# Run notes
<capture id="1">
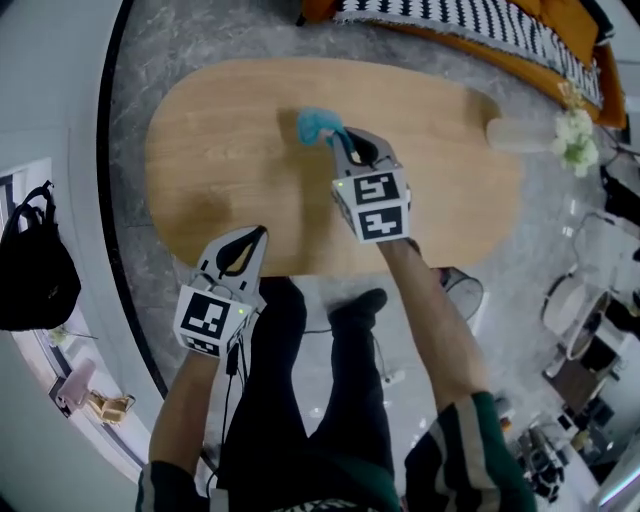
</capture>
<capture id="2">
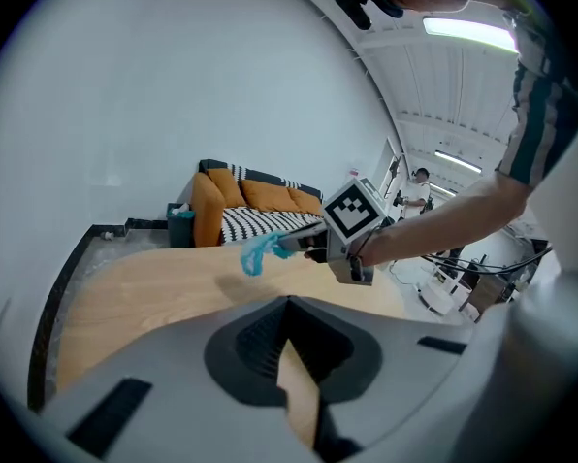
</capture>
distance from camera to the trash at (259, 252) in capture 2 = 27.0 cm
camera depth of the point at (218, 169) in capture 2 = 99.1 cm
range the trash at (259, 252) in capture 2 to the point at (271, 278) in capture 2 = 13.9 cm
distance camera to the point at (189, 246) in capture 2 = 89.2 cm
